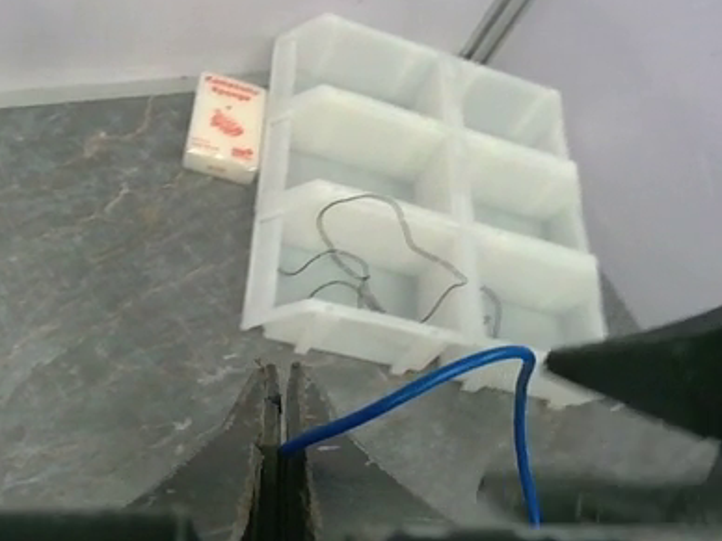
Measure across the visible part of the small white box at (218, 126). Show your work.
Actual size ≈ 6.7 cm
Endpoints: (192, 121), (261, 135)
Apparent size = √((261 − 192)² + (135 − 121)²) = 70 px
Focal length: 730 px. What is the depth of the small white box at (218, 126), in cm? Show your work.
Depth = focal length × actual size / apparent size = 730 × 6.7 / 70 = 69.9 cm
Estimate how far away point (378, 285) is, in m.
0.680
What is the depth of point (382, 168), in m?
0.751
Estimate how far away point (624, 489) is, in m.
0.245
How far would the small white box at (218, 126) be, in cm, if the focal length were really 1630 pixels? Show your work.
Depth = focal length × actual size / apparent size = 1630 × 6.7 / 70 = 156.0 cm
